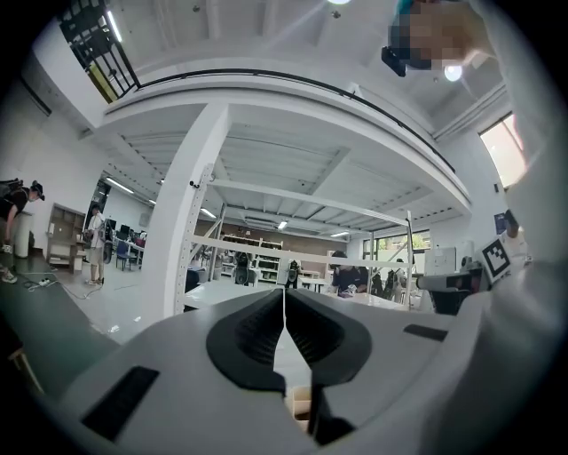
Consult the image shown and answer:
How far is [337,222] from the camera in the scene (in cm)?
152.3

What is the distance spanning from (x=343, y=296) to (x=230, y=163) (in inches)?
107.32

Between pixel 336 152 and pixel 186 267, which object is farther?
pixel 336 152

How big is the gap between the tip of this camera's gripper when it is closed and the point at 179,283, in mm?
992

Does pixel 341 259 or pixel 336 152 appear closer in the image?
pixel 341 259

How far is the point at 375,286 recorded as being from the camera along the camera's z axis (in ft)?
11.205

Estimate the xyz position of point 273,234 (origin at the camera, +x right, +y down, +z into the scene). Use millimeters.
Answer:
(-362, 397, 5770)

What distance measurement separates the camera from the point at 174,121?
1.191 metres

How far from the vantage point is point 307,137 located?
1.567 m

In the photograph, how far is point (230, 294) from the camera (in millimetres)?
1028

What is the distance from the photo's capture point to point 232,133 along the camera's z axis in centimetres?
160.5

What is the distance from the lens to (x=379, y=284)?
3.312 meters

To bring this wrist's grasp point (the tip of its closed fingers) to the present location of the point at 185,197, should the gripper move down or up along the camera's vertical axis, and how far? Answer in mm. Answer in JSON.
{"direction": "up", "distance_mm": 231}

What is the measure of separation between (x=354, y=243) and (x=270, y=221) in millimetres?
3932

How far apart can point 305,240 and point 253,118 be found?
527.3cm

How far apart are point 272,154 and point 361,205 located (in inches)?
104.22

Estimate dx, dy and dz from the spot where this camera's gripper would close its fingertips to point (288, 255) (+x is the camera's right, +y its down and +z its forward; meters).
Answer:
(0.036, 0.147, 0.757)

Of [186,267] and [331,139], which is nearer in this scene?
[186,267]

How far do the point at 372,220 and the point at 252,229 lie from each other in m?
5.001

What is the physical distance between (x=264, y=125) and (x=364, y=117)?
1.100 m

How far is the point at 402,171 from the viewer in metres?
1.362

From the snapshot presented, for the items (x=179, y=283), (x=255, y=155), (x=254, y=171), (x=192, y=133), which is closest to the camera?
(x=179, y=283)

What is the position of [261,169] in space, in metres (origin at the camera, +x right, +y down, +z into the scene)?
(-0.388, -1.043, 2.389)

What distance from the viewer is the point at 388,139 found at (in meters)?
1.145

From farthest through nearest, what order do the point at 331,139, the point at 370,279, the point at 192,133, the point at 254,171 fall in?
the point at 254,171 > the point at 370,279 > the point at 331,139 > the point at 192,133

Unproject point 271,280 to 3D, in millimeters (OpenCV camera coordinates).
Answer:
(-491, 2478, 5726)

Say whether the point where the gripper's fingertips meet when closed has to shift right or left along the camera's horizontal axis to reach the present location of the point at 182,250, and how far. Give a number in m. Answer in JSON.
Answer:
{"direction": "left", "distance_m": 0.676}
